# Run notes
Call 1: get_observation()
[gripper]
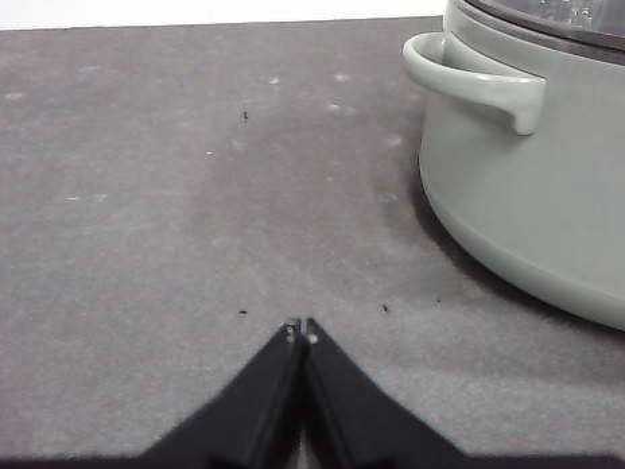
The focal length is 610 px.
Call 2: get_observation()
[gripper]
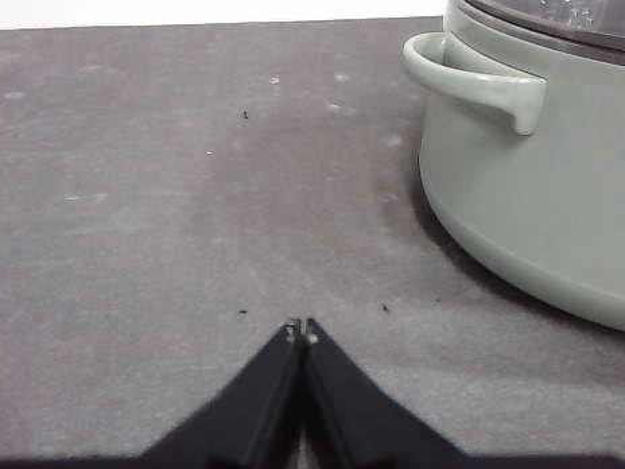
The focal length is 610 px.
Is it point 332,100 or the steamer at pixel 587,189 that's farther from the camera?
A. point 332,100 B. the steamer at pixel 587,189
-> A.
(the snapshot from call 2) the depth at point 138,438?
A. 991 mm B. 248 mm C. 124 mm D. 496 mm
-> B.
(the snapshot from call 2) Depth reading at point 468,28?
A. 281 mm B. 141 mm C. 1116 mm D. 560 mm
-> A.
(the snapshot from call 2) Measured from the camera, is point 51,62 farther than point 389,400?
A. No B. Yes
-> B.
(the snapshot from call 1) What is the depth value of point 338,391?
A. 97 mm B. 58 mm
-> A.
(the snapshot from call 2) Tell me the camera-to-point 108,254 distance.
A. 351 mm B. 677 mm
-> A.
